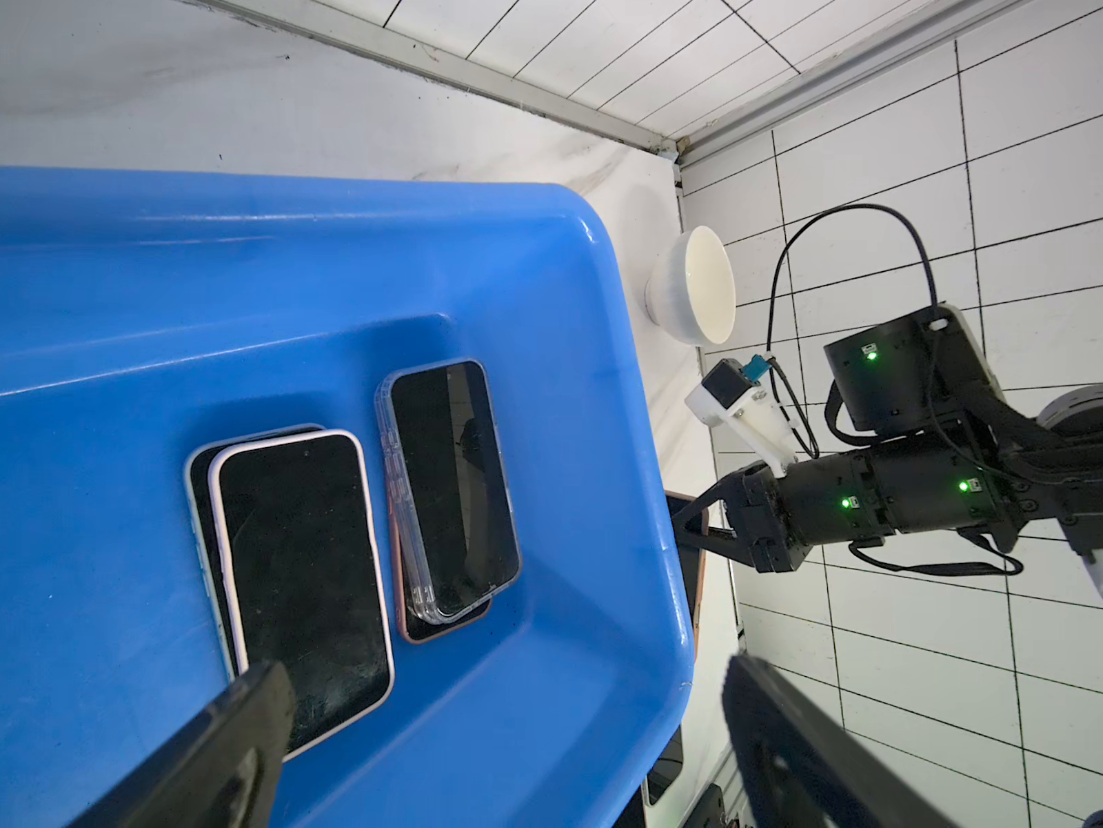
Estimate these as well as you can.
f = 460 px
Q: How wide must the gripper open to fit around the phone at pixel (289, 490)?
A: approximately 7.6 cm
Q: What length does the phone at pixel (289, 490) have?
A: approximately 14.8 cm
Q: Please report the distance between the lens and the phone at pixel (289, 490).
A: approximately 23.3 cm
